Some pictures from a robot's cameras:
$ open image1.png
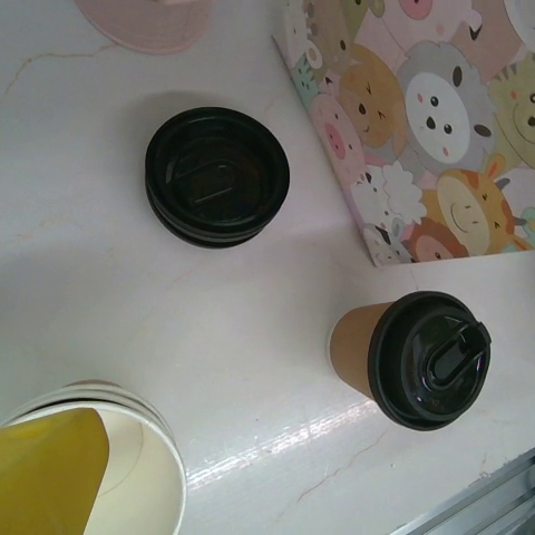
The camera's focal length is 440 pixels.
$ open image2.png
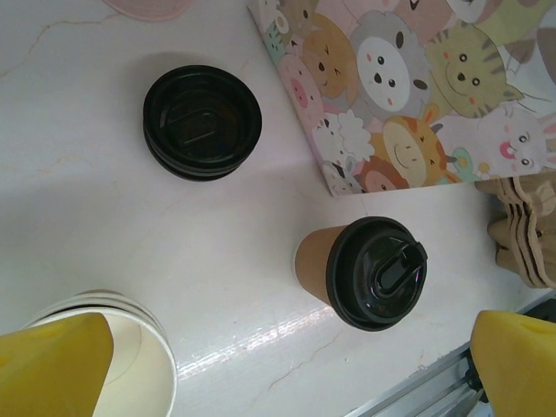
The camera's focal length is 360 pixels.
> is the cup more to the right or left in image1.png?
Left
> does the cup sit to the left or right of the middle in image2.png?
Left
